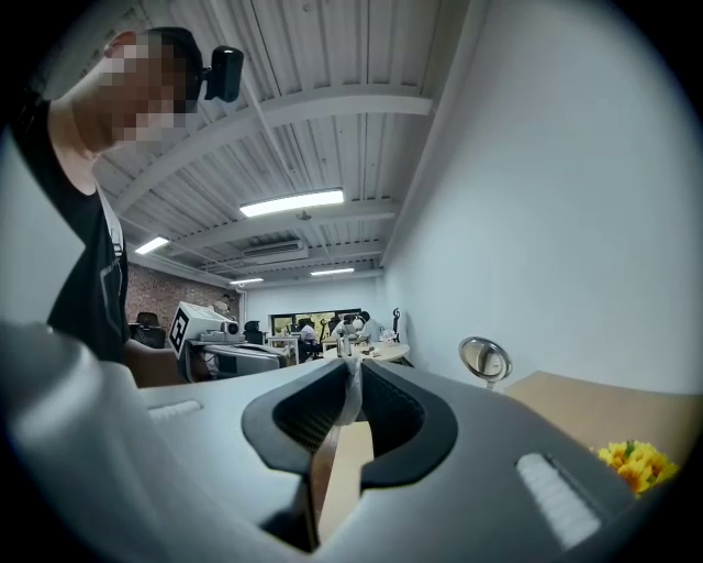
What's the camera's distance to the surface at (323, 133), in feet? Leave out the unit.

4.4

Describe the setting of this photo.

It is an indoor open-plan workspace with white walls, a brick wall at the back and a white beamed ceiling.

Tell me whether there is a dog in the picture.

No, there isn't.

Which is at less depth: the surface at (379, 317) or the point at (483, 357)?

point at (483, 357)

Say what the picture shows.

A wide fisheye view past a gripper's dark jaws shows a person in dark clothing on the left, a bright office-like room with people in the background, and yellow flowers at the lower right.

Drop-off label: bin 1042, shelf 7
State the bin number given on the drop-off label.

The bin number is 1042.

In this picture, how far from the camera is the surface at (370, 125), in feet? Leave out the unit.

4.2

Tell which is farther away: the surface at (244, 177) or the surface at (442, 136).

surface at (244, 177)

